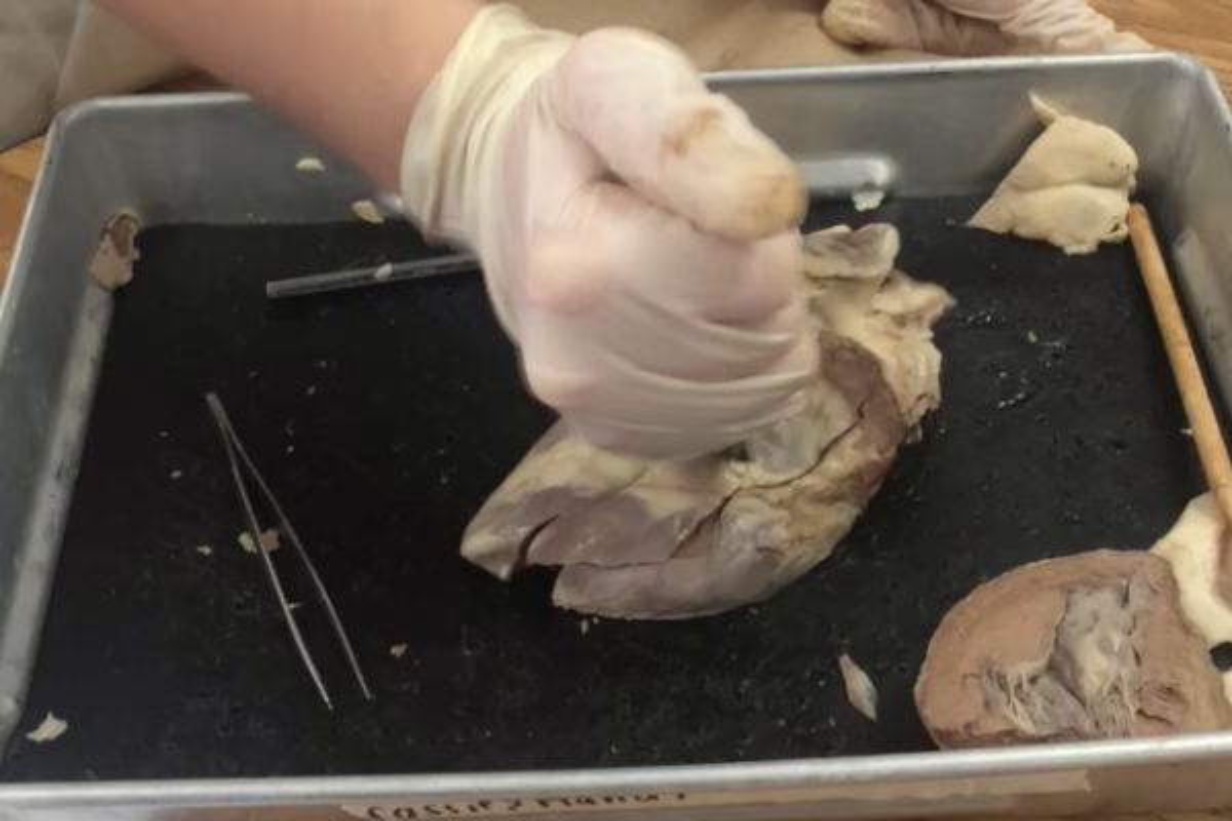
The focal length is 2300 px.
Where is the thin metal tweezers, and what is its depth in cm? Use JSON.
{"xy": [267, 561], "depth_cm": 67.9}
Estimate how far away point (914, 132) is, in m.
0.765
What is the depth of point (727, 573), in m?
0.651
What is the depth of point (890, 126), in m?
0.765
